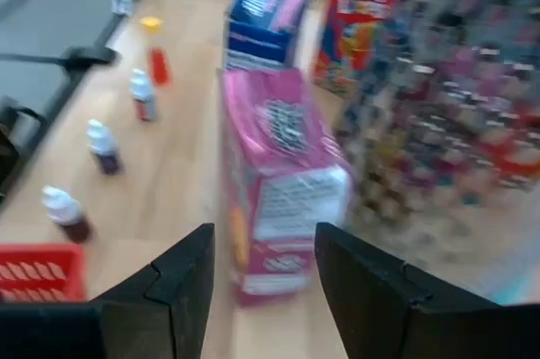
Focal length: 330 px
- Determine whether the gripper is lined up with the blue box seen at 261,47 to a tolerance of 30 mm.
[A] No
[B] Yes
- A
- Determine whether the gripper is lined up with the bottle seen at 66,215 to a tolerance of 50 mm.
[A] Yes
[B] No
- B
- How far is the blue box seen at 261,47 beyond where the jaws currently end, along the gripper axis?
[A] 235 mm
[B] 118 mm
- B
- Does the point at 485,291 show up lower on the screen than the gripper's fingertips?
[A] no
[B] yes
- B
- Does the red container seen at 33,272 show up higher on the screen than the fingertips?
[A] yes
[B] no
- B
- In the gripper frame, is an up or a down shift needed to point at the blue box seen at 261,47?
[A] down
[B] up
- B
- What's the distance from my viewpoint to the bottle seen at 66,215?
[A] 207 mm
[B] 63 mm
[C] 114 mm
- A
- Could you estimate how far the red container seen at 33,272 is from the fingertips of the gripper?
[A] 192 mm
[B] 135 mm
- B
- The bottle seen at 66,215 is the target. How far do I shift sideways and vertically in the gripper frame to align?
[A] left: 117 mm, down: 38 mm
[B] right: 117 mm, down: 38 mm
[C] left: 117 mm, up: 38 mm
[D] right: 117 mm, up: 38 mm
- A
